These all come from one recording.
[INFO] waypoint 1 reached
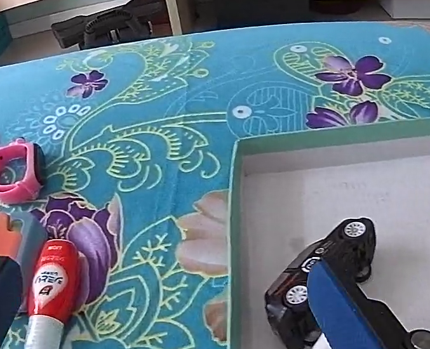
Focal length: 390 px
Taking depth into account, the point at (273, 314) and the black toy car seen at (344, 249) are 4.5 cm apart.
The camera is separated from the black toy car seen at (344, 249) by 17.4 cm.
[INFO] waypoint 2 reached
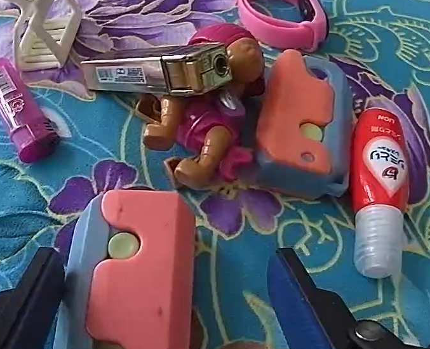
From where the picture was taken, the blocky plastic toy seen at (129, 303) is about 10.5 cm away.
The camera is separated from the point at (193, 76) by 13.5 cm.
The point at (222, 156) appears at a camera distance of 14.7 cm.
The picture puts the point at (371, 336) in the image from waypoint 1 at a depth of 7.9 cm.
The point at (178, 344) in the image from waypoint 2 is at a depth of 10.4 cm.
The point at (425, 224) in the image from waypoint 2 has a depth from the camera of 15.1 cm.
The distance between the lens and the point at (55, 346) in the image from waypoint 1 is 17.8 cm.
